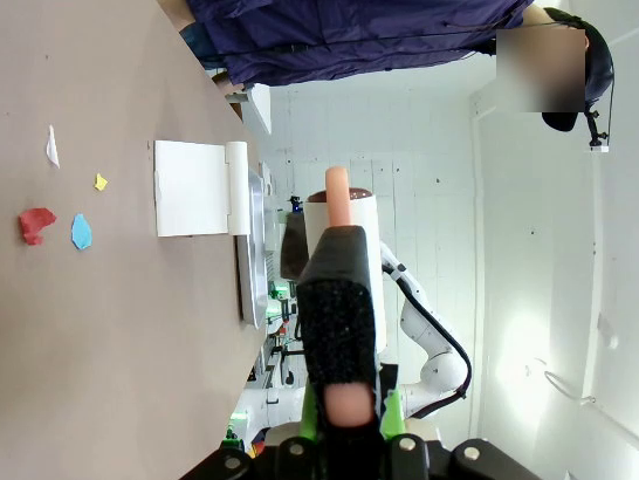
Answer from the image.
measured depth of the lint roller at (338, 276) ... 0.09 m
range point (368, 155) to the lint roller at (338, 276) ... 4.24 m
point (378, 127) depth ... 4.20 m
depth of point (323, 41) ... 0.69 m
